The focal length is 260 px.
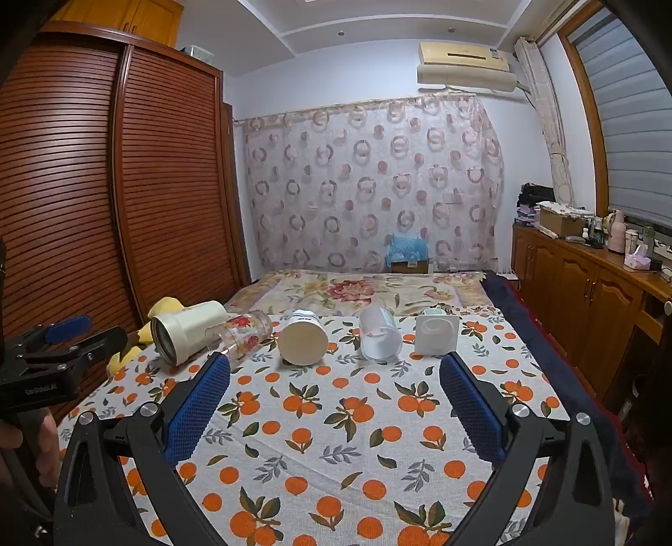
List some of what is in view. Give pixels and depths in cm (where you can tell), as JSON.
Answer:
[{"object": "clear plastic cup", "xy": [380, 335]}, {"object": "flowered glass", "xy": [248, 334]}, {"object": "floral blanket", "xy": [357, 294], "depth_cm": 133.5}, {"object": "white square-based cup", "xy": [435, 334], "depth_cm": 34.5}, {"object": "cream steel-lined mug", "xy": [190, 334], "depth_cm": 36.7}, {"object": "white paper cup", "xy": [303, 342], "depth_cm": 35.5}]

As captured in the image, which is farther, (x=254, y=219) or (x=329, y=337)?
(x=254, y=219)

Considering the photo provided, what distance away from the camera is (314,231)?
7.621ft

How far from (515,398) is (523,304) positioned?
1.019 meters

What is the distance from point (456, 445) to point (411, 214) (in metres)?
2.104

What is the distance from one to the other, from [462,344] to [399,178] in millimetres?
1948

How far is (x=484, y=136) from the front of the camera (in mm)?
1665

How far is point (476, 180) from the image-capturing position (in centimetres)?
181.5

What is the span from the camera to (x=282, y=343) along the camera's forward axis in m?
0.354

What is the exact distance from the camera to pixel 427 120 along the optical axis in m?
1.764

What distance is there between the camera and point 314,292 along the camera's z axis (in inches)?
54.75

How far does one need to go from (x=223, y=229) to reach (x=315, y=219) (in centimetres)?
105.5

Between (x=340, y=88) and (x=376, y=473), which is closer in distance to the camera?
(x=376, y=473)

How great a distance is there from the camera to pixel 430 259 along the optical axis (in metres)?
2.136

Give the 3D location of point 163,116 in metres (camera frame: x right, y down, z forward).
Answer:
(-0.786, -0.767, 0.806)

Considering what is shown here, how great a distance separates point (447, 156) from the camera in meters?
1.829

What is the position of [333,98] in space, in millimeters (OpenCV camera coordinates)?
(-7, -1660, 1887)

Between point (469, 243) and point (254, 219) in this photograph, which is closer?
point (469, 243)
